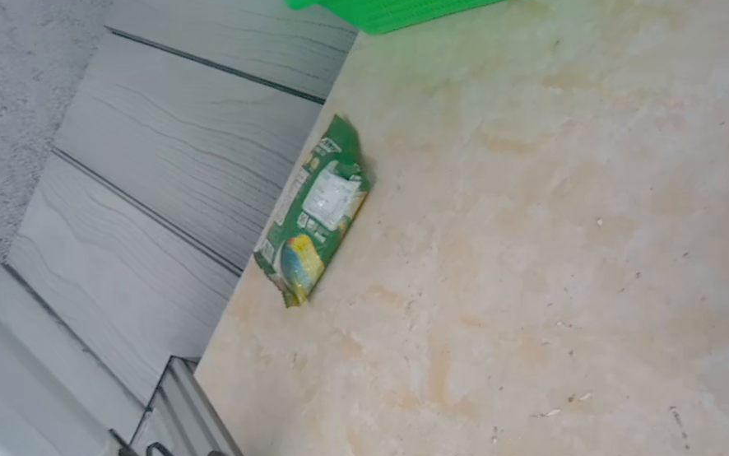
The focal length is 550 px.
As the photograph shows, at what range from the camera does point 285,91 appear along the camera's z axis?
714 millimetres

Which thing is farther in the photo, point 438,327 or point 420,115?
point 420,115

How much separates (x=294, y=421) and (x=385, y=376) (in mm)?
113

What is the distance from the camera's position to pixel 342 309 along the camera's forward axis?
1.629 feet

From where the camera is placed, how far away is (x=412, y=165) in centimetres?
50.1

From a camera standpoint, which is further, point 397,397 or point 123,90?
point 123,90

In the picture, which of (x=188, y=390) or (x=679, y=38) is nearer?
(x=679, y=38)

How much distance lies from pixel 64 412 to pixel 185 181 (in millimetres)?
352

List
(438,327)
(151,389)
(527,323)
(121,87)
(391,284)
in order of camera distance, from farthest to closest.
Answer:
(151,389) → (121,87) → (391,284) → (438,327) → (527,323)

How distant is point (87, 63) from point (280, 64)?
0.671 feet

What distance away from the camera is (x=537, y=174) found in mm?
386

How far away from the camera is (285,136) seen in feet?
2.379

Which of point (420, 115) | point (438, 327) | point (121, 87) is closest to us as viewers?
point (438, 327)

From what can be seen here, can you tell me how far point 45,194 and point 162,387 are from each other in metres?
0.247

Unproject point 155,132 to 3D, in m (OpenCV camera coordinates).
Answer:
(-0.232, -0.096, 0.666)

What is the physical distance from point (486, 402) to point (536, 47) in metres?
0.258

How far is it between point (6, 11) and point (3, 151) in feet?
0.410

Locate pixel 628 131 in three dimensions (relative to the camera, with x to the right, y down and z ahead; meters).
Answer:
(0.166, -0.055, 0.344)

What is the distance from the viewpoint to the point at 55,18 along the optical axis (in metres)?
0.618

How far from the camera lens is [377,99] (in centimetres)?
59.0

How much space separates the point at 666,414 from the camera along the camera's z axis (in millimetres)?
257

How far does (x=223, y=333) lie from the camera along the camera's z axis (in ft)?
2.131

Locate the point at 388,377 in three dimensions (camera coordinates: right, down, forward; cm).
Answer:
(2.0, 10.9, 41.8)
